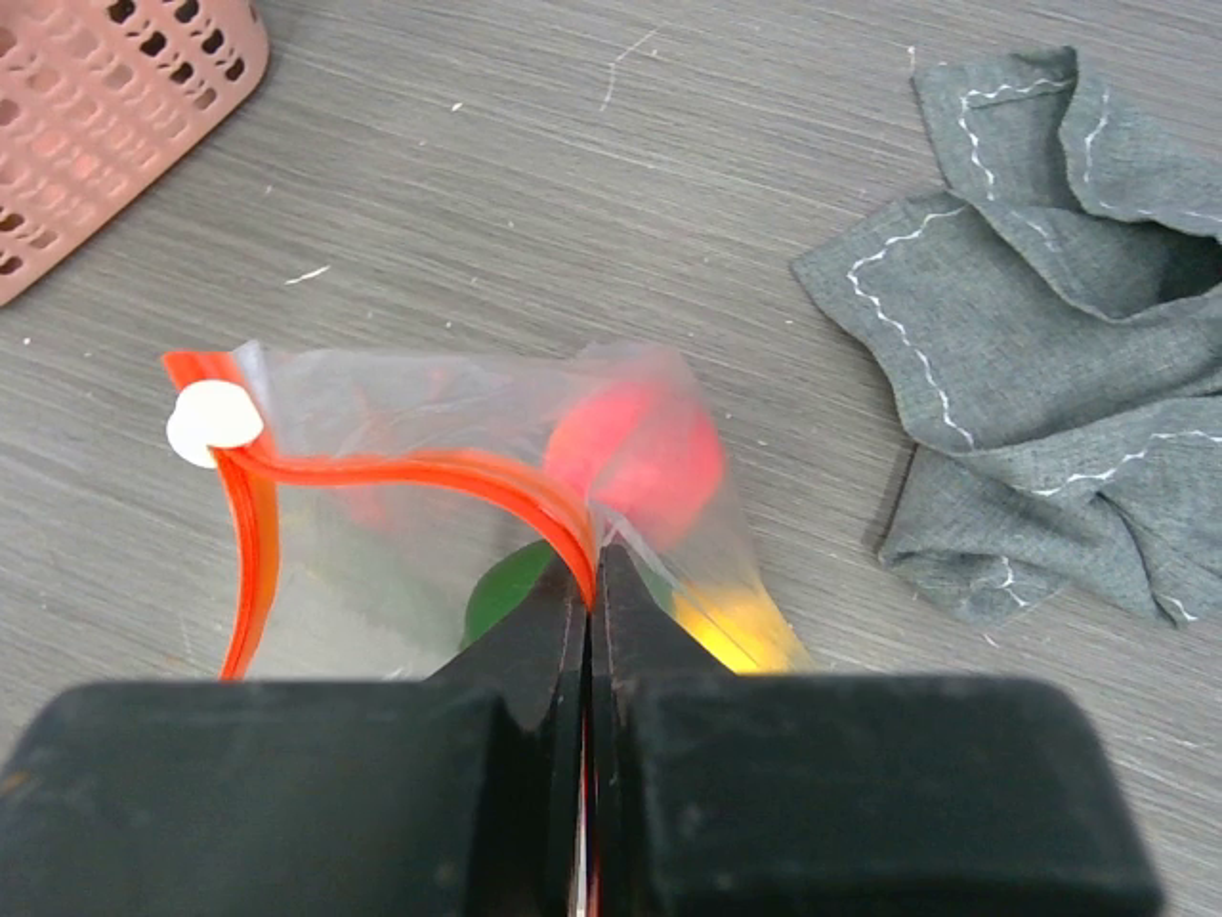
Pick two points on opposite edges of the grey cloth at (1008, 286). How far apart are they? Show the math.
Actual size ≈ 28.9 cm
Edges: (1008, 56), (1008, 614)
Size in pixels = 614 - 56 = 558 px
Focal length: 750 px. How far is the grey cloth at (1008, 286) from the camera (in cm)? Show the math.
Distance = focal length × actual size / size in pixels = 750 × 28.9 / 558 = 38.8 cm
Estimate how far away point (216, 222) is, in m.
0.408
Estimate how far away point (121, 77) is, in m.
0.331
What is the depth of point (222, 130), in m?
0.414
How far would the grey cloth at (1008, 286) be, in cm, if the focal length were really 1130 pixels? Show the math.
Distance = focal length × actual size / size in pixels = 1130 × 28.9 / 558 = 58.5 cm
